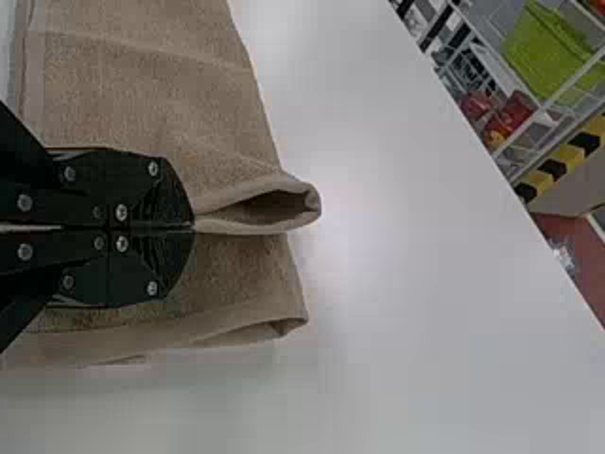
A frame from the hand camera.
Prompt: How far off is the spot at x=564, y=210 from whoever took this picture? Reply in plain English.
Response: The depth is 94.4 inches.

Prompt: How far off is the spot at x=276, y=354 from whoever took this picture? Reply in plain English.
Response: The depth is 9.9 inches.

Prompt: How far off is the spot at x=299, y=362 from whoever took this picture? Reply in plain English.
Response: The depth is 10.0 inches.

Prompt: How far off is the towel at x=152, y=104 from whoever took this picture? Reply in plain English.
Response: The depth is 11.6 inches.

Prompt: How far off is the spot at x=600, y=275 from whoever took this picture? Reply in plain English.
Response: The depth is 88.9 inches.

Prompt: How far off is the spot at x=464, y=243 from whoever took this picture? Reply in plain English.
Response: The depth is 15.8 inches.

